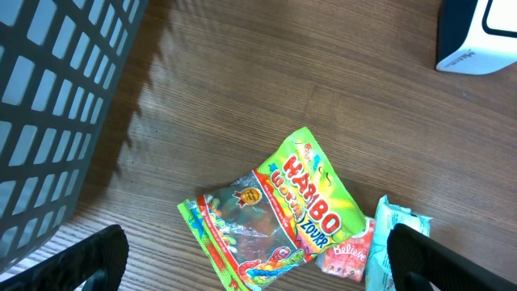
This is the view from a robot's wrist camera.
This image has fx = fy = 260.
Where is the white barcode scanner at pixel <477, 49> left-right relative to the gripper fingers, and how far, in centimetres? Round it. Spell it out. Twenty-six centimetres to the right
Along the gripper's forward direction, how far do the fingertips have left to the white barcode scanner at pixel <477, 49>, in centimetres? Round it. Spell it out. Twenty-six centimetres
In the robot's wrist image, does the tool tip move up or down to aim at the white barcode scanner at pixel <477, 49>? Up
